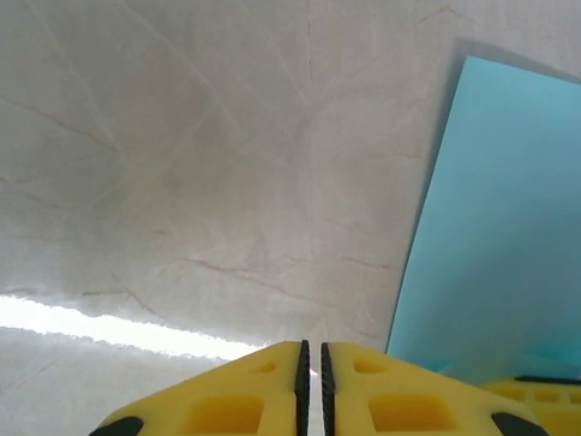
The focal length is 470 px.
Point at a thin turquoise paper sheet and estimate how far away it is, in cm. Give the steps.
Pixel: (543, 162)
Opposite edges: (488, 378), (565, 80)
Size in the image = sqrt((565 - 488)**2 + (378 - 80)**2) = 308 px
True size ~ 10.9 cm
Distance = focal length * true size / size in the image = 470 * 10.9 / 308 = 16.6 cm
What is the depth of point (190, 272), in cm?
12.3
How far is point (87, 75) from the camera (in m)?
0.103
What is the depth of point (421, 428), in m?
0.071
